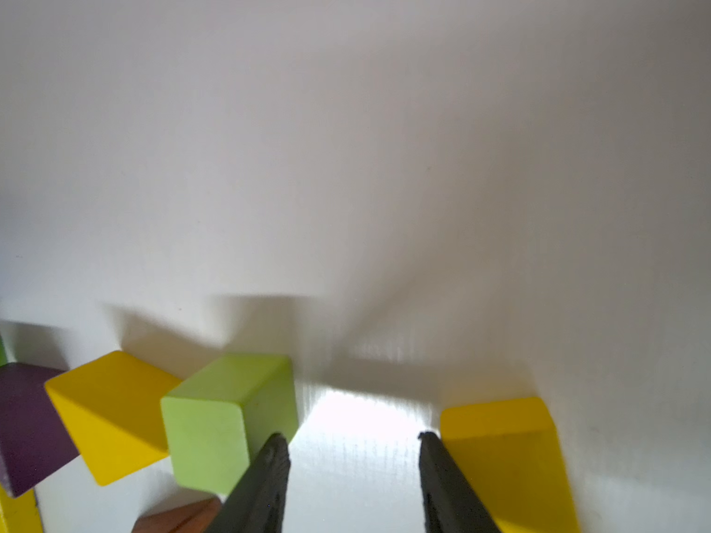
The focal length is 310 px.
<question>How far is the brown wooden wedge at pixel (169, 529) from the end effector fingertips in inches? Digits only.</question>
<answer>4.2</answer>
